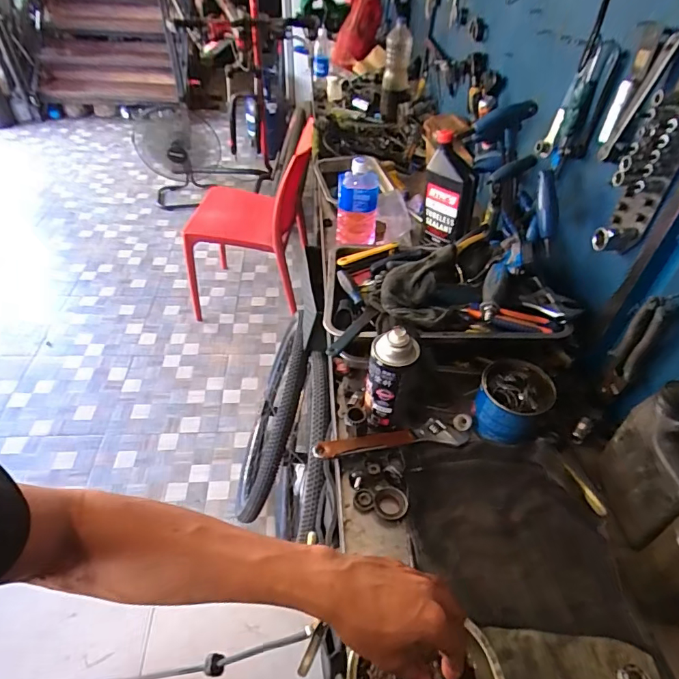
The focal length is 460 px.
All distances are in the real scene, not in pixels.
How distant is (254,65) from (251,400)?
147.2 centimetres

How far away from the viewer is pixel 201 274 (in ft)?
7.91

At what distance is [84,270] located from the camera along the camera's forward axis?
7.761 ft

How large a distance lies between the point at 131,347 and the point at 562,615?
189.6cm

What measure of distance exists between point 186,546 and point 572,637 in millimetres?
439

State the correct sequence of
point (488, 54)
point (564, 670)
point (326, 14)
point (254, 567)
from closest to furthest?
point (254, 567), point (564, 670), point (488, 54), point (326, 14)

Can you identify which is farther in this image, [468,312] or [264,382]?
[264,382]

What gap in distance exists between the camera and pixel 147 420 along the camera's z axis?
5.732 feet

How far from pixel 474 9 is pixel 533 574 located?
135.8 cm

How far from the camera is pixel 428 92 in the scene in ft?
4.99

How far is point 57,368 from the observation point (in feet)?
6.23

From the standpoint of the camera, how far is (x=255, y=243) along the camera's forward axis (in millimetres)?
1916

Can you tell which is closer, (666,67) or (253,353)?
(666,67)

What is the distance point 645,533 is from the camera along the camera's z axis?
53.9 centimetres

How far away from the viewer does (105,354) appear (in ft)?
6.48

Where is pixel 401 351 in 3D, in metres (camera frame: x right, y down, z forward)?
(0.080, 0.015, 0.591)

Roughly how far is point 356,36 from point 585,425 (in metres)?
1.91

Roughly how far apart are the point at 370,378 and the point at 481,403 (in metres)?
0.18

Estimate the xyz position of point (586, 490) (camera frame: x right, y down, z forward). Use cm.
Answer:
(33.4, 20.4, 62.2)

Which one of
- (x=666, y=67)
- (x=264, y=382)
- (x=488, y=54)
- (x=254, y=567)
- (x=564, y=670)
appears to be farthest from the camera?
(x=264, y=382)

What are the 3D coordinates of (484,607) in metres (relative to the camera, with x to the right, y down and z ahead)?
(0.168, 0.310, 0.532)

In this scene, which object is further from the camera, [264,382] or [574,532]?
[264,382]

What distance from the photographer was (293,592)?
367 mm
